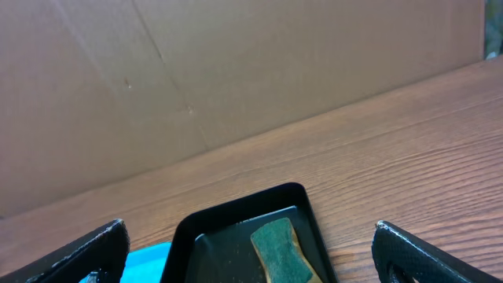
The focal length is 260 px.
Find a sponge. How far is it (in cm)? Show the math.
Position in the image: (275, 240)
Edges: (264, 268), (300, 249)
Size in the image = √((300 − 264)² + (268 − 249)²) = 41 px
True size ≈ 4.3 cm
Depth = focal length × true size ÷ size in the image = 260 × 4.3 ÷ 41 = 27.3 cm
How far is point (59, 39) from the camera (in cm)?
54.1
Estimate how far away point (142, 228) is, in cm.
46.7
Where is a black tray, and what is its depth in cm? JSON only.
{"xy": [212, 256], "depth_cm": 34.0}
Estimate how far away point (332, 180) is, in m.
0.39
